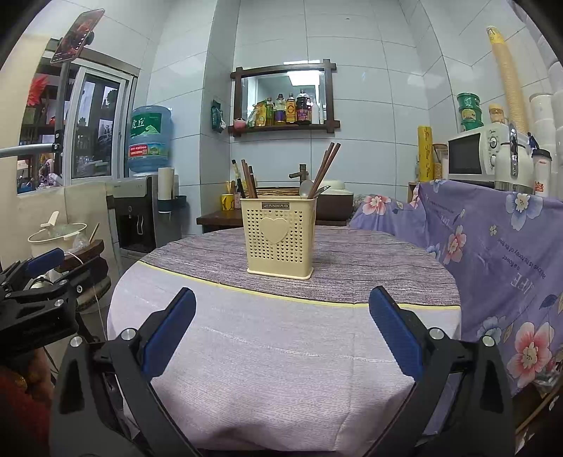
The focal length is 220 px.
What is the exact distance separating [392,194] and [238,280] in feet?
4.288

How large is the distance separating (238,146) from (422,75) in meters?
1.550

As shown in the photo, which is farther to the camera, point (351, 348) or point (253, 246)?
point (253, 246)

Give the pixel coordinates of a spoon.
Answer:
[305,187]

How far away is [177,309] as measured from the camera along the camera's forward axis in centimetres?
8.6

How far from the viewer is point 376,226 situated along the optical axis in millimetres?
916

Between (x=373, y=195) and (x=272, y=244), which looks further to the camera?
(x=373, y=195)

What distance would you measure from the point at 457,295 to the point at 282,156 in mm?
1350

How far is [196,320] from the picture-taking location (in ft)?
0.904

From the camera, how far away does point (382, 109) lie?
1234mm

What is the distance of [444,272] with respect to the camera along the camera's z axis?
378 millimetres

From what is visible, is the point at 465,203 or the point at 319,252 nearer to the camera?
the point at 319,252

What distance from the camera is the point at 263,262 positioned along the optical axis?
0.431 m

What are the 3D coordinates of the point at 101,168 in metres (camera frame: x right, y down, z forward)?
(-1.099, -0.354, 0.933)

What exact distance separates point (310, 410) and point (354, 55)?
1.839 m

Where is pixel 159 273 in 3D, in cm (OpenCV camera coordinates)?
(-27.5, 10.5, 42.1)

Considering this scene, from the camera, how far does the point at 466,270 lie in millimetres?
545

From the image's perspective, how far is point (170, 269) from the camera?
17.64 inches
